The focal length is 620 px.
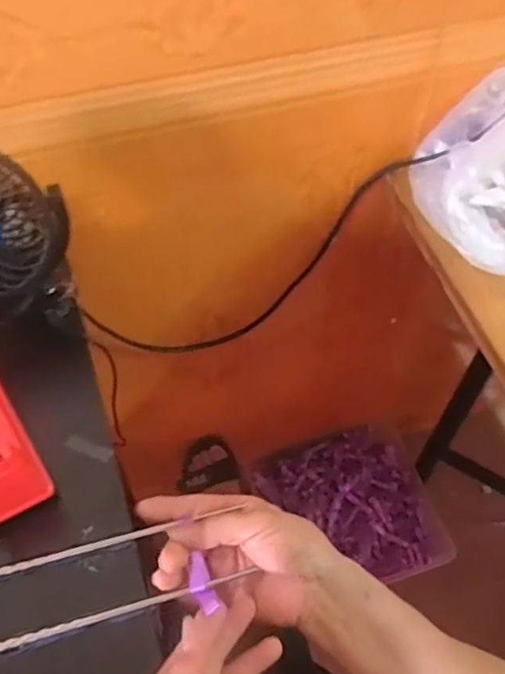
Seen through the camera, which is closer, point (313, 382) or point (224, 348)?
point (224, 348)

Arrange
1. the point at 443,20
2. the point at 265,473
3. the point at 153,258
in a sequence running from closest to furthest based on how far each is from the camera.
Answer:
the point at 443,20, the point at 153,258, the point at 265,473

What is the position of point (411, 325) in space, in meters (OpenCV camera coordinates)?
(0.235, -0.007, 0.923)

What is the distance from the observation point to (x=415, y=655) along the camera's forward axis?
1.207ft

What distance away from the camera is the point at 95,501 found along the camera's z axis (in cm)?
42.5

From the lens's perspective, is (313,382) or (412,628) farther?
(313,382)

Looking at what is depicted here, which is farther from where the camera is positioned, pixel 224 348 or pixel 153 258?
pixel 224 348

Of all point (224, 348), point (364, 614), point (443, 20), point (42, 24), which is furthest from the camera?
point (224, 348)

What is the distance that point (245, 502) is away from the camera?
1.397 ft

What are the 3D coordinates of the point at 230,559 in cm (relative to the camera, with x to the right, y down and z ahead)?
(-1.5, 16.0, 41.7)

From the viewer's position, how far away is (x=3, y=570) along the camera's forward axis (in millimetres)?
392

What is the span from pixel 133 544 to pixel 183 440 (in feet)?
1.86

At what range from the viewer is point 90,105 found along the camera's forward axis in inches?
21.34

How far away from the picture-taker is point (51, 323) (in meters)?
0.51

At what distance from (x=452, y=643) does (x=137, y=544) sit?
22.4 centimetres

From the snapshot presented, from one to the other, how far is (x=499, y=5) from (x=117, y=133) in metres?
0.35

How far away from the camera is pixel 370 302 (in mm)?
888

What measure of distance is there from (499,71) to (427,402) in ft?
1.83

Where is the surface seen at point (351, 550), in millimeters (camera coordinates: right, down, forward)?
(175, 379, 1029)

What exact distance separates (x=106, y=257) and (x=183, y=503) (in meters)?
0.30

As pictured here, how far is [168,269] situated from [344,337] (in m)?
0.35

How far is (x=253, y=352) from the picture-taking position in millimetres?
925

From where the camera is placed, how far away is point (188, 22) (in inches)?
20.17
